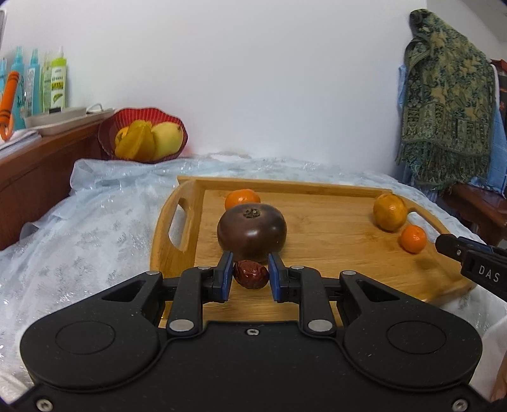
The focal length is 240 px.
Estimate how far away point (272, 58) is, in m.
0.57
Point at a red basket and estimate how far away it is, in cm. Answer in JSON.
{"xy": [143, 135], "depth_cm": 40.9}
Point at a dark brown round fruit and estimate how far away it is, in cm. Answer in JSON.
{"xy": [252, 232], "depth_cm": 19.9}
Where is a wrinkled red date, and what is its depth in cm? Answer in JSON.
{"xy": [251, 274], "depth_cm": 12.9}
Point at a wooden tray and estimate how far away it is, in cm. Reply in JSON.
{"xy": [333, 228], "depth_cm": 28.5}
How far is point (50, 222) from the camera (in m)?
0.25
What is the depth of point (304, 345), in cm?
5.3
